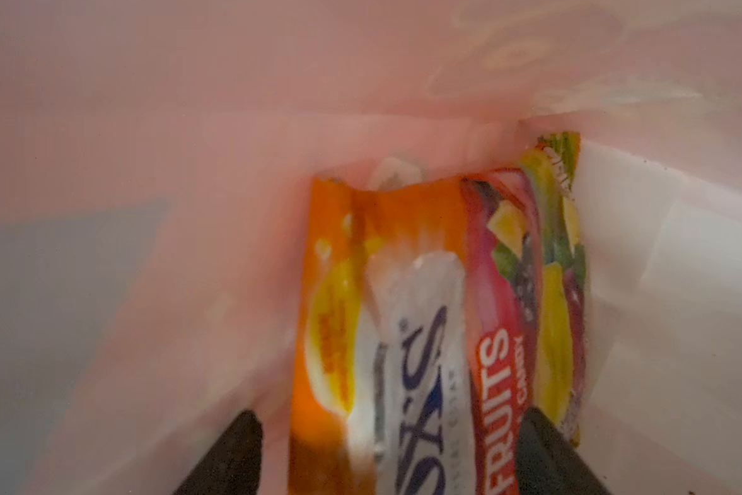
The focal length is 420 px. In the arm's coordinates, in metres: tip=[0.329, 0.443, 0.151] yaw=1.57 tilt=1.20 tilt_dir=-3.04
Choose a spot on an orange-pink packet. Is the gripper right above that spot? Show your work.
Orange-pink packet: pixel (415, 338)
Spot straight below the gripper: (384, 431)
Offset right in the picture ≈ 0.011 m
Offset up in the picture ≈ 0.013 m
Picture right, in the arm's axes = (cos(yaw), sin(yaw)) = (cos(1.57), sin(1.57)) = (0.001, 1.000)
Picture up, in the arm's axes = (-sin(yaw), cos(yaw)) = (-1.000, 0.001)
Move = offset right × picture right + offset up × picture up = 0.011 × (0.001, 1.000) + 0.013 × (-1.000, 0.001) = (-0.013, 0.011) m
New position = tip + move = (0.329, 0.443) + (-0.013, 0.011) = (0.316, 0.454) m
Length of the move = √((-0.013)² + 0.011²) = 0.017 m
Lined up (within 0.02 m)? 0.017 < 0.02, so yes
